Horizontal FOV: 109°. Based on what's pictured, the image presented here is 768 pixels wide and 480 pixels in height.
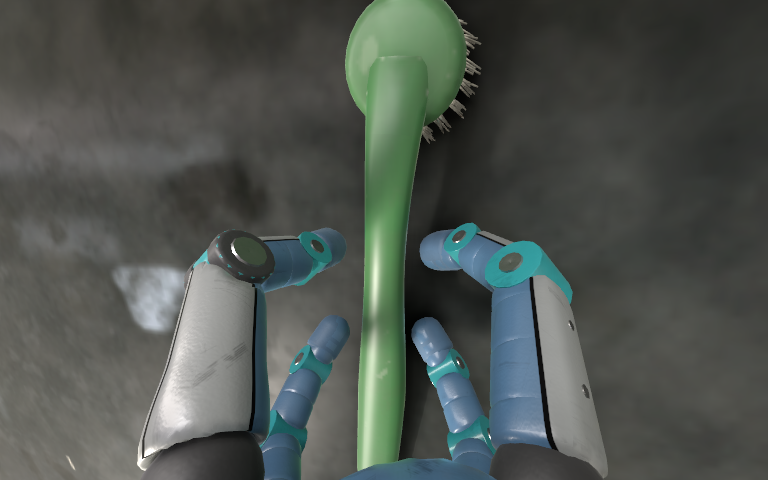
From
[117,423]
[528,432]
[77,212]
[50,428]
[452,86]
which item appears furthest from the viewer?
[50,428]

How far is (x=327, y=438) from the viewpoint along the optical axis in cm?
18.1

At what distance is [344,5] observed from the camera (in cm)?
12.3

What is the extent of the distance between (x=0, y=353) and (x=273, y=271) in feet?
1.448

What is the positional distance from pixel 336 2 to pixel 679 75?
0.454 feet

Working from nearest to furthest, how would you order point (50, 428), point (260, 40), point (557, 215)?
point (557, 215)
point (260, 40)
point (50, 428)

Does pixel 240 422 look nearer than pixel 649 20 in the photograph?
Yes

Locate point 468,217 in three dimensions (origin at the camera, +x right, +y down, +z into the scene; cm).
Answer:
(3.9, -1.0, 12.7)

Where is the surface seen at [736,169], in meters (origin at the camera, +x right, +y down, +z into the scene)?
(0.127, -0.025, 0.098)

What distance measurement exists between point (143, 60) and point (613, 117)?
9.52 inches

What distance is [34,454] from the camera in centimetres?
31.1

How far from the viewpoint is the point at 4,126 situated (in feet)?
0.678

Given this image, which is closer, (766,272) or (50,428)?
(766,272)

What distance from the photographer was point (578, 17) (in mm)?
102

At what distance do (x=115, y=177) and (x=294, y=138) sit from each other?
0.142 m

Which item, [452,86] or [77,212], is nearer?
[452,86]

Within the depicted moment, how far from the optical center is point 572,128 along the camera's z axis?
4.31 inches

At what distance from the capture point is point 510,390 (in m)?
0.046

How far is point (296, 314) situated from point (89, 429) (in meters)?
0.287

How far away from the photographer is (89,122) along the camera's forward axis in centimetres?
18.2

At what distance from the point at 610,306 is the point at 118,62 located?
0.969 feet

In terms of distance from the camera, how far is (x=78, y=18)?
16.6 centimetres

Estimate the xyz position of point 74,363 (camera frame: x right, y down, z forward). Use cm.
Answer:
(-28.0, 11.2, 24.8)
